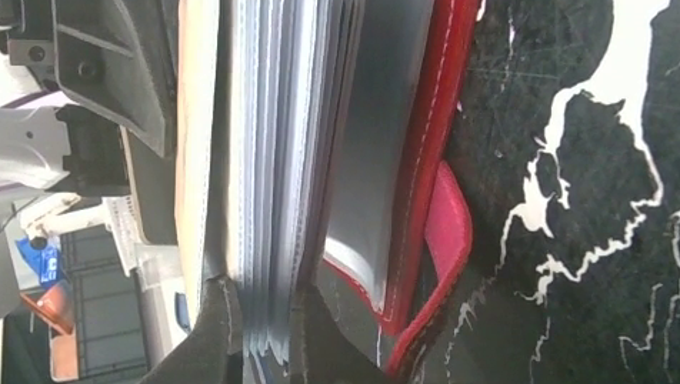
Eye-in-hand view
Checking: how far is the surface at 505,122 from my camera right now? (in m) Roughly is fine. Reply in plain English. Somewhere near 0.11 meters.
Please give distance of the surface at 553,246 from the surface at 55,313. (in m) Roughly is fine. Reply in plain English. Somewhere around 2.98 meters.
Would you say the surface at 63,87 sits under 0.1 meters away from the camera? no
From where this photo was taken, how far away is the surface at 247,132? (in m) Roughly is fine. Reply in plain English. Its depth is about 0.12 meters.
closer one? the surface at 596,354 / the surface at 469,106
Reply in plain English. The surface at 596,354 is nearer the lens.
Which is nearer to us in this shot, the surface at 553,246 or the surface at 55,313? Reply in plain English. The surface at 553,246 is closer to the camera.
